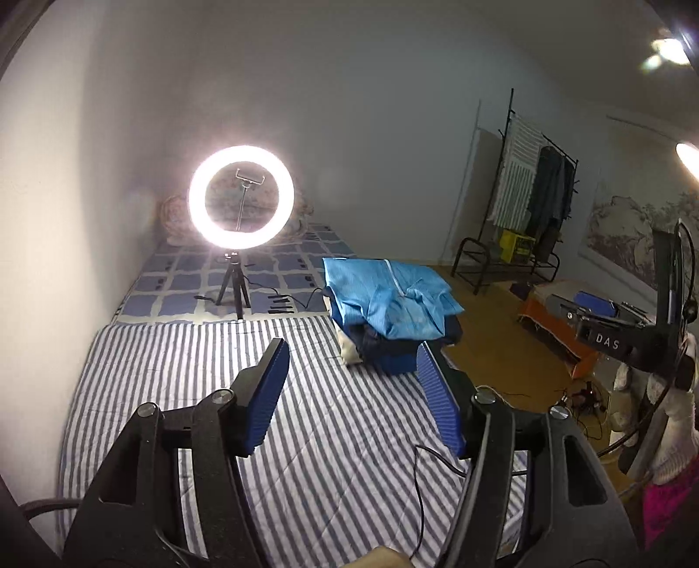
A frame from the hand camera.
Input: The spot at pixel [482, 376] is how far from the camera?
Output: 43.5 inches or so.
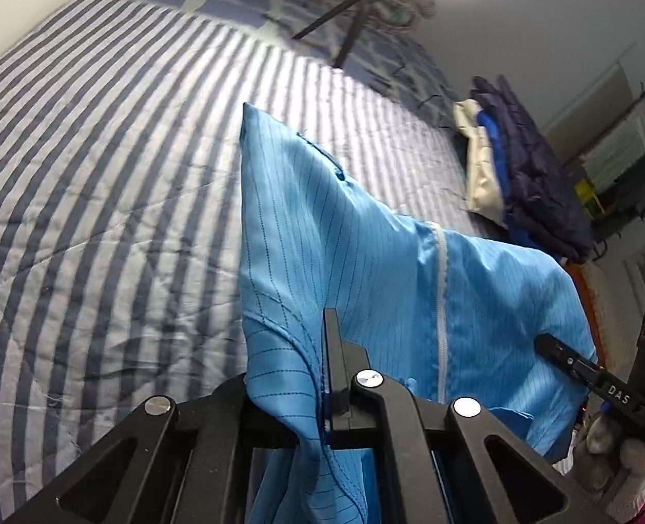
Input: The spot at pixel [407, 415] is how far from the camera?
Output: 2.6 inches or so.
